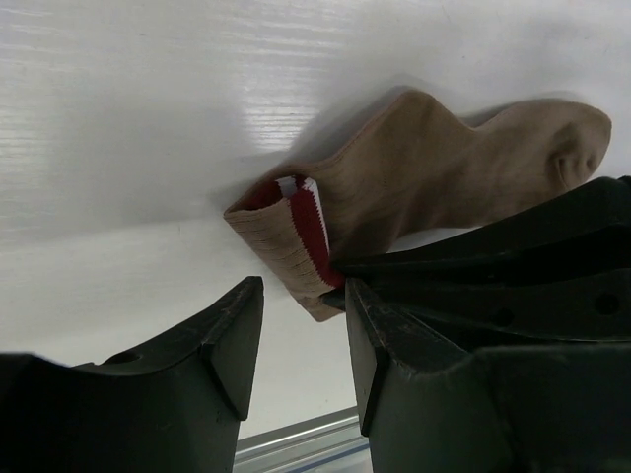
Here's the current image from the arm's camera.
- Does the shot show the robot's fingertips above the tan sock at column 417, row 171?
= no
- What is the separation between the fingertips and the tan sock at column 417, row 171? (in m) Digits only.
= 0.090
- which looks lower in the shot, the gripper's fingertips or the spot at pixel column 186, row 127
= the gripper's fingertips
